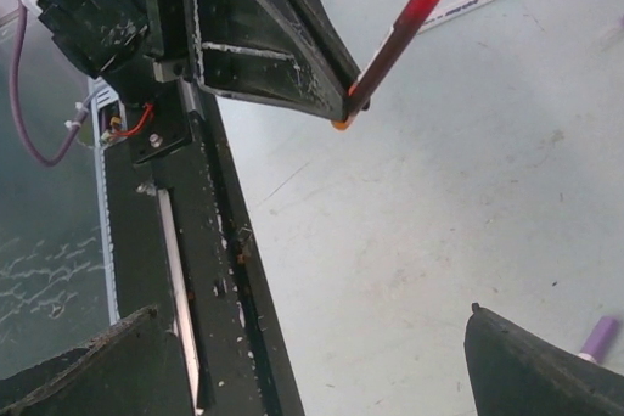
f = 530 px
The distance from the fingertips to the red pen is 12.1 centimeters.
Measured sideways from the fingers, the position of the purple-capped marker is 18.7 centimeters right.
